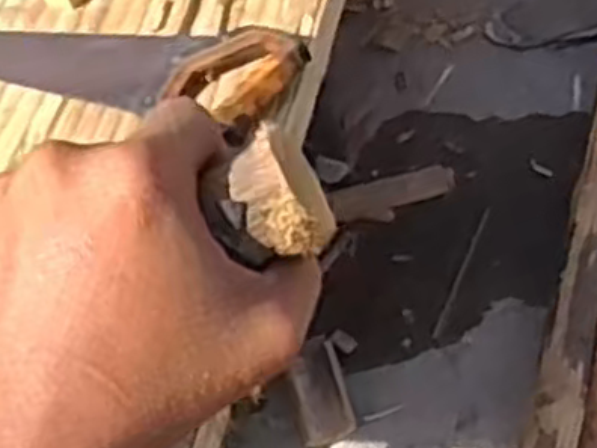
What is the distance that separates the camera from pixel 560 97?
199.5 centimetres

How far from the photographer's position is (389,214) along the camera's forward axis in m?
1.878

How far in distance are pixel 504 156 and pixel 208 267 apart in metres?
1.705

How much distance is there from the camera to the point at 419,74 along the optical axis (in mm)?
2111

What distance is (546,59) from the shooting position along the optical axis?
205.8cm

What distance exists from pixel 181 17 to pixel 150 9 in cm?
4.5

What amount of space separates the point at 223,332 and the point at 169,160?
0.050 meters

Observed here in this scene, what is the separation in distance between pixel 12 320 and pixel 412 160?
1.739m

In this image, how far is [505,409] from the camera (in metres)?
1.566

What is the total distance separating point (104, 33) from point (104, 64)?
0.223ft

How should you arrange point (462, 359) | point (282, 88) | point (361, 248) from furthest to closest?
1. point (361, 248)
2. point (462, 359)
3. point (282, 88)

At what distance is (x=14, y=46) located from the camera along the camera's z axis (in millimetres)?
1201

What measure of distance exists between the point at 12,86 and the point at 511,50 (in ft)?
4.018

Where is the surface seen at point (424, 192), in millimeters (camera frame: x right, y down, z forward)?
(240, -60, 1897)

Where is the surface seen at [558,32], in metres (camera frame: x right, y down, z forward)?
(0.548, -0.404, 2.075)

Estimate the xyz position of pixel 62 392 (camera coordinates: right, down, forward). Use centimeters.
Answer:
(-5.8, 4.2, 26.8)

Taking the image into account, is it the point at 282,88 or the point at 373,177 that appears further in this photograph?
the point at 373,177

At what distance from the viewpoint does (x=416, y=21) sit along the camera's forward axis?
2.212 meters

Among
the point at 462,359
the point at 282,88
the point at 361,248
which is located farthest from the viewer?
the point at 361,248

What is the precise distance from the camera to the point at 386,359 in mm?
1697

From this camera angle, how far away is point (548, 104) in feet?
6.538

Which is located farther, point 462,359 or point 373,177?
point 373,177
